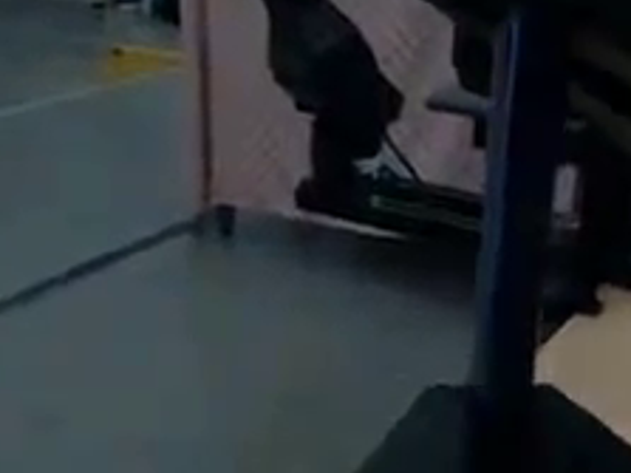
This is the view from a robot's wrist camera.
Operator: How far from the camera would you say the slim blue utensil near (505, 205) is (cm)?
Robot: 8.7 centimetres.
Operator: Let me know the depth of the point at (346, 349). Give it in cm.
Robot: 218.3 centimetres.
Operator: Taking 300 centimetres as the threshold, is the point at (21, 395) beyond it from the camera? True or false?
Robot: False.
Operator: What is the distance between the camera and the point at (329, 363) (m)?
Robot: 2.129 metres.
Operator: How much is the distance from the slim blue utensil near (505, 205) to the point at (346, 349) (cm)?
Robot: 211.5 centimetres.
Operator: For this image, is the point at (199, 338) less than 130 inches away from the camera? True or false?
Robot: True.
